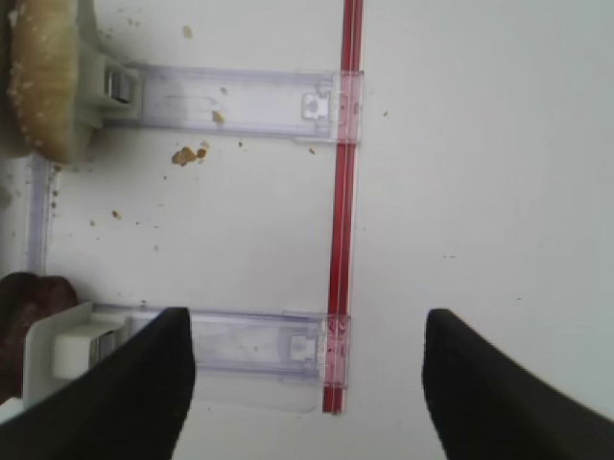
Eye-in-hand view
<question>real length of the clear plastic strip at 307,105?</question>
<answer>12.0 centimetres</answer>
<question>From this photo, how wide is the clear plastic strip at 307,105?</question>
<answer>3.4 centimetres</answer>
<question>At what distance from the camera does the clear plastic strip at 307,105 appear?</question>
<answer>25.1 centimetres</answer>
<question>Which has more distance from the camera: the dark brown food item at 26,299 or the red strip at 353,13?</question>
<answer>the red strip</answer>
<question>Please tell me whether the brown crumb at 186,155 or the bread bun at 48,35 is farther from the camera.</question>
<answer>the brown crumb</answer>
